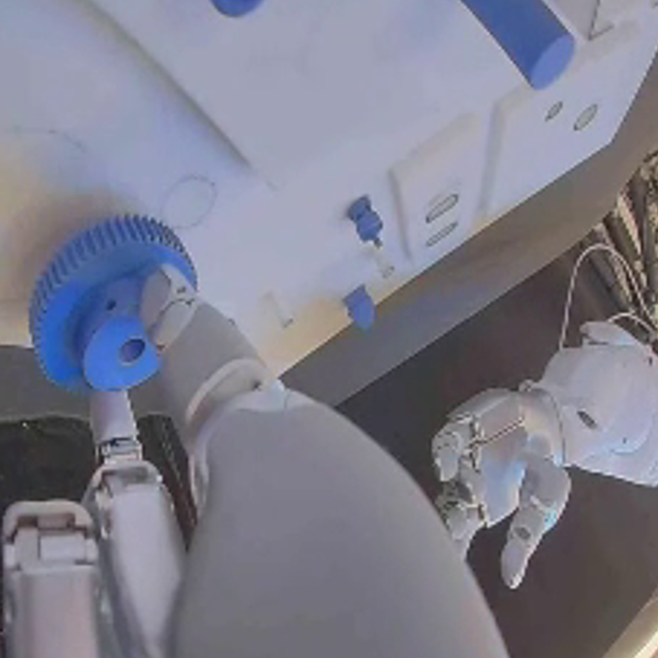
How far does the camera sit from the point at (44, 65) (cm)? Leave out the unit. 7.3
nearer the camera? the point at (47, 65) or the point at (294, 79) point at (47, 65)
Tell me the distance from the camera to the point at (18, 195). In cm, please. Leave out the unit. 9.0
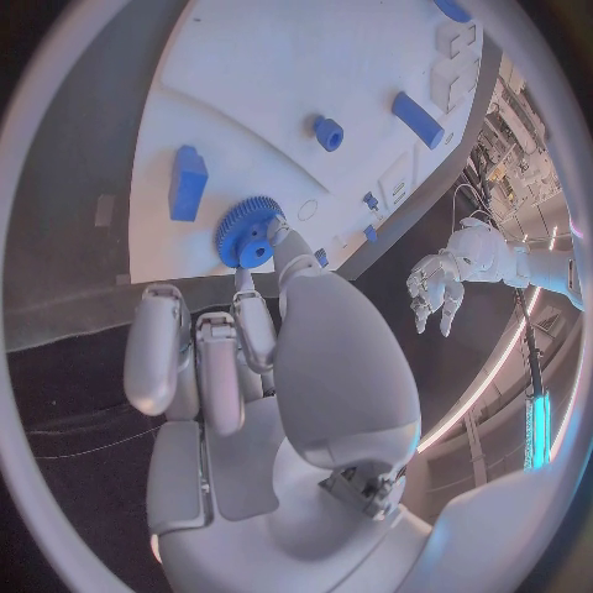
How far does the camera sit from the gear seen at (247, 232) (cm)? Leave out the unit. 11.4
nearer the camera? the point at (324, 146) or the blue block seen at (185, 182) blue block seen at (185, 182)
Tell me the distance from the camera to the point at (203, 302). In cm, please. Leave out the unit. 18.3
